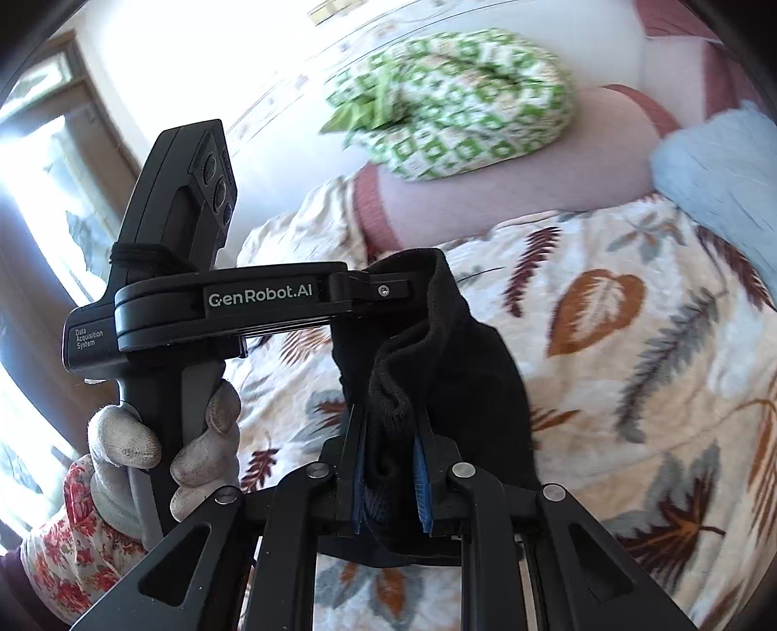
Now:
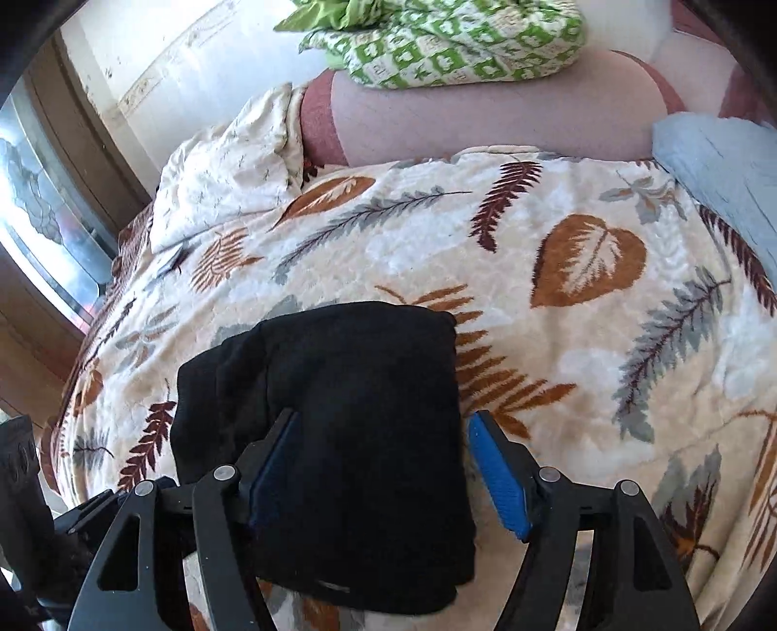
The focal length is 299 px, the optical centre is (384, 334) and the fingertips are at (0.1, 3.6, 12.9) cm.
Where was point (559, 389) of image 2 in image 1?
[567, 414]
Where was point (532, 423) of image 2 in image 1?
[543, 440]
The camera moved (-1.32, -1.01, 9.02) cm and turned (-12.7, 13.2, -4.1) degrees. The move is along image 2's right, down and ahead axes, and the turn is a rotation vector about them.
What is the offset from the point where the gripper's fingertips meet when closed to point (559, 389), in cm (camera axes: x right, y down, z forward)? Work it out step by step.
Same point in image 1: (567, 414)
Lens distortion: too large to triangulate
Depth ≈ 16.4 cm
Right of the camera ≈ 11.2 cm
Down from the camera ≈ 3.5 cm
Offset = (right, down, depth) − fingertips = (11.2, 3.5, 16.4) − (0.1, 3.6, 12.9) = (11.1, -0.1, 3.5) cm
Would closing now pinch that exact spot? no
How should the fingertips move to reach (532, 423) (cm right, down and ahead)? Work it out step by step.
Same point in image 1: (543, 440)
Lens distortion: too large to triangulate
Depth ≈ 14.7 cm
Right of the camera ≈ 8.3 cm
Down from the camera ≈ 5.0 cm
Offset = (right, down, depth) − fingertips = (8.3, 5.0, 14.7) − (0.1, 3.6, 12.9) = (8.2, 1.4, 1.8) cm
Would closing now pinch that exact spot? no
